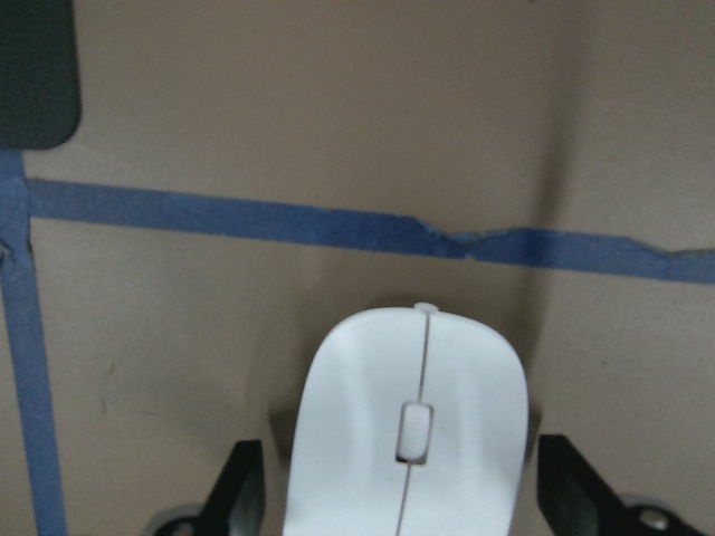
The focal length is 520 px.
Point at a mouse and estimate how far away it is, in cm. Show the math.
Pixel: (410, 438)
Endpoints: (297, 419), (526, 419)
Size in pixels = 526 - 297 = 229 px
True size ≈ 5.6 cm
Depth = focal length × true size / size in pixels = 520 × 5.6 / 229 = 12.7 cm
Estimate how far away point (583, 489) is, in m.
0.117
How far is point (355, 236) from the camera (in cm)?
13.2
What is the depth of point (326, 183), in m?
0.127
